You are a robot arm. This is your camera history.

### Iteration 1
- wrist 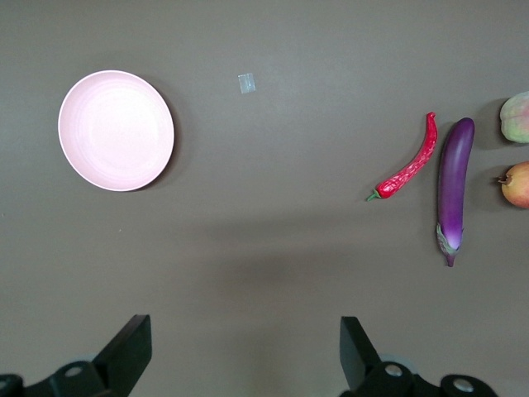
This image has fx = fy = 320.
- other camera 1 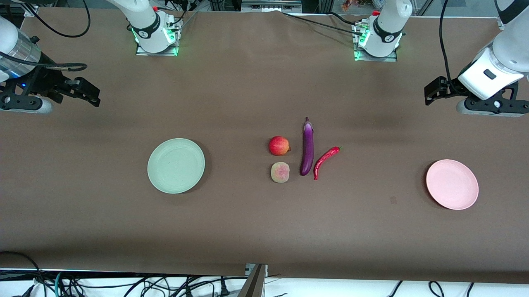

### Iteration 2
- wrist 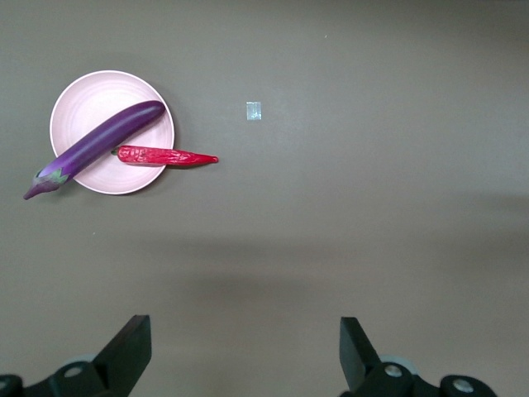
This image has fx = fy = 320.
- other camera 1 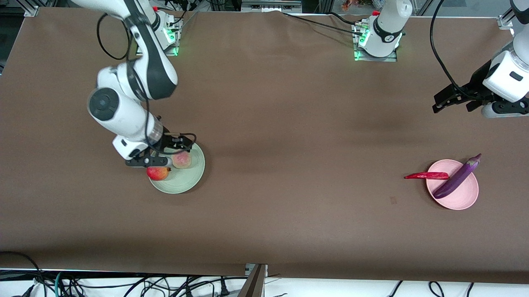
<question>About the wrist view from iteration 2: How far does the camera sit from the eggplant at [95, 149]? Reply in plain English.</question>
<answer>That's 49.8 cm.</answer>
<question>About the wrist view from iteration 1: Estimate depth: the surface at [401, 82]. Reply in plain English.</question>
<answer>Looks like 52.0 cm.</answer>
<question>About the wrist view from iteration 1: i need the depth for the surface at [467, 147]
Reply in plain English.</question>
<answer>The camera is 49.9 cm from the surface at [467, 147].</answer>
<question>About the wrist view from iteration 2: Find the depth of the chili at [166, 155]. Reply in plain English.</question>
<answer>Somewhere near 51.6 cm.</answer>
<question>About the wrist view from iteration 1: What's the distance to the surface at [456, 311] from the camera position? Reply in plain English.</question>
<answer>The depth is 58.3 cm.</answer>
